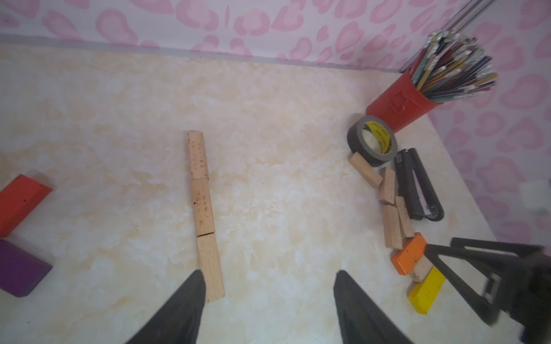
Prompt: How far the fingers are from the plain wood building block at (391, 222)? Roughly is fine. Answer in a sentence.
Response: Right now, the plain wood building block at (391, 222) is 14 in from the gripper tips.

Prompt: How far the fingers are from the plain light-wood rectangular block at (199, 184)? Roughly is fine. Answer in a sentence.
Response: Right now, the plain light-wood rectangular block at (199, 184) is 8 in from the gripper tips.

